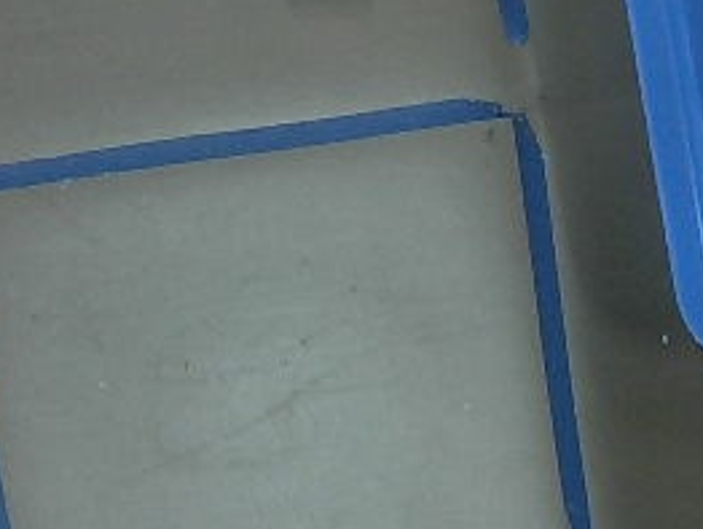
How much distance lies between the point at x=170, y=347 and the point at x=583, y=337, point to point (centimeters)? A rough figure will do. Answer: 17cm
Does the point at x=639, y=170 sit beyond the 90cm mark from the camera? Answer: no
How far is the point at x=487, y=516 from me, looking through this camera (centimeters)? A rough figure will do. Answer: 52cm
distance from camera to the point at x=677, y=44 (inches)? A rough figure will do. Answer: 19in
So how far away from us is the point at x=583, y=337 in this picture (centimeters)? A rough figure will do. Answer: 50cm
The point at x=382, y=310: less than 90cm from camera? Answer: yes
